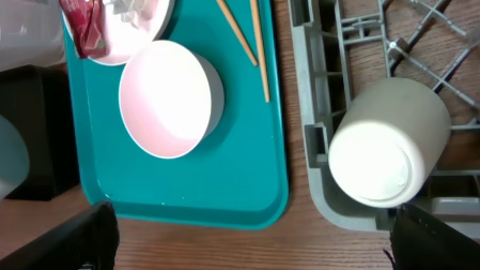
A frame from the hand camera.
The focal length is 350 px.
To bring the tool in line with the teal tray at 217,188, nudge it left.
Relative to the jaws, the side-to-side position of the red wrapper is 8 in to the left.
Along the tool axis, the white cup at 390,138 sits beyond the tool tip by 4 in.
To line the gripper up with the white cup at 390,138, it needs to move 3 in to the right.
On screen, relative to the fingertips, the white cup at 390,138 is higher.
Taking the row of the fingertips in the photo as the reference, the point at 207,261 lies below it.
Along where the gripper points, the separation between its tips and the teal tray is 9 in.
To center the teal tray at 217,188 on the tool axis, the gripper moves 2 in to the left and 7 in down.
